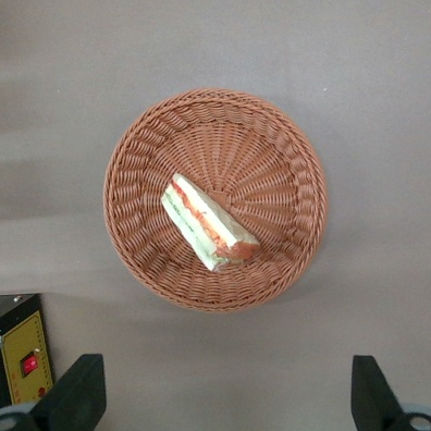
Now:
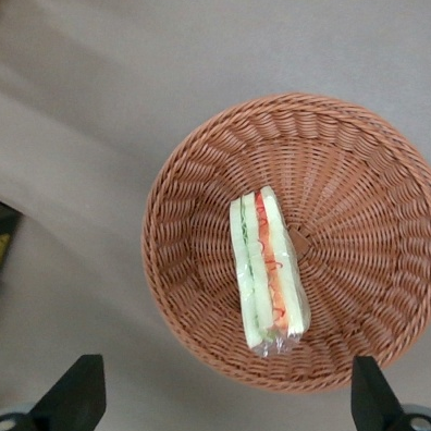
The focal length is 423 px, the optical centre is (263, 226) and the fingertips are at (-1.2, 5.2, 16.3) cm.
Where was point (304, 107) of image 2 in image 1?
[161, 110]
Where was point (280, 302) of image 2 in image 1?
[214, 233]
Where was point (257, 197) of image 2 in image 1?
[173, 184]
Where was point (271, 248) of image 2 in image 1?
[194, 207]
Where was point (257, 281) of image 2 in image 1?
[196, 231]
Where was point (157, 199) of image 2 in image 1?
[112, 224]
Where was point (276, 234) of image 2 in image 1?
[194, 197]
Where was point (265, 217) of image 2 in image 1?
[182, 192]
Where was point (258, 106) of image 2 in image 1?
[134, 127]
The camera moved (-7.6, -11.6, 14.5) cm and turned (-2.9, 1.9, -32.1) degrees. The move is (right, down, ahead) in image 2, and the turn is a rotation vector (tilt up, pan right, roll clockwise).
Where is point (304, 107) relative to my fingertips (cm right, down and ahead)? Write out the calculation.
Match in image 1: (161, 110)
Lens distortion: small
Without the rotation = (161, 110) rotated by (2.9, -1.9, 32.1) degrees = (230, 45)
Shift in x = 230 - 304 = -74 px
Pixels from centre = 230 - 263 = -33 px
Depth = (focal length * move right - pixels from centre * move ahead) / shift = (423 * (-7.6) - (-33) * 14.5) / (-74) = (-3214.8 - (-478.5)) / (-74) = -2736.3 / (-74) = 37.0 cm
Right of the camera = (x - centre x) * depth / focal length = (304 - 263) * 37.0 / 423 = 3.6 cm
Down from the camera = (y - centre y) * depth / focal length = (107 - 226) * 37.0 / 423 = -10.4 cm
Offset = (right, down, depth) - fingertips = (3.6, -10.4, 37.0) - (-1.2, 5.2, 16.3) = (4.8, -15.6, 20.7) cm
Would the fingertips close on that exact spot? no
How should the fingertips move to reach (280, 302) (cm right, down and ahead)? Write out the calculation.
Match in image 1: (214, 233)
Lens distortion: small
Without the rotation = (214, 233) rotated by (2.9, -1.9, 32.1) degrees = (210, 182)
Shift in y = 182 - 302 = -120 px
Pixels from centre = 182 - 226 = -44 px
Depth = (focal length * move down - pixels from centre * move ahead) / shift = (423 * (-11.6) - (-44) * 14.5) / (-120) = (-4906.8 - (-638)) / (-120) = -4268.8 / (-120) = 35.6 cm
Right of the camera = (x - centre x) * depth / focal length = (280 - 263) * 35.6 / 423 = 1.4 cm
Down from the camera = (y - centre y) * depth / focal length = (302 - 226) * 35.6 / 423 = 6.4 cm
Offset = (right, down, depth) - fingertips = (1.4, 6.4, 35.6) - (-1.2, 5.2, 16.3) = (2.6, 1.2, 19.3) cm
Would the fingertips close on that exact spot? no
